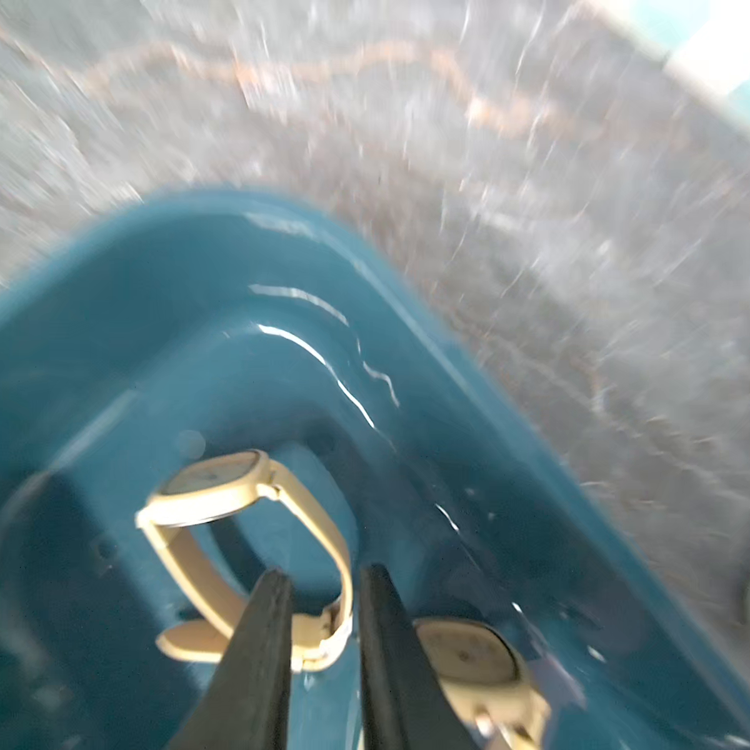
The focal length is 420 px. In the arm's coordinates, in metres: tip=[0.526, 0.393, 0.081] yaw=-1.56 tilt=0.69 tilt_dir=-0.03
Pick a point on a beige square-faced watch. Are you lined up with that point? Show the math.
Beige square-faced watch: at (223, 485)
Where the gripper would land if lowered straight down: (319, 563)
Gap right in the image ~ -0.027 m
Gap up in the image ~ 0.024 m
Image right, in the arm's axes = (cos(yaw), sin(yaw)) = (cos(-1.56), sin(-1.56)) = (0.011, -1.000)
Image up, in the arm's axes = (-sin(yaw), cos(yaw)) = (1.000, 0.011)
Move = gap right * image right + gap up * image up = -0.027 * (0.011, -1.000) + 0.024 * (1.000, 0.011) = (0.024, 0.027) m
New position = tip + move = (0.526, 0.393) + (0.024, 0.027) = (0.550, 0.420) m
Distance to move = sqrt(0.024**2 + 0.027**2) = 0.036 m
Lined up (within 0.02 m)? 0.036 >= 0.02, so no
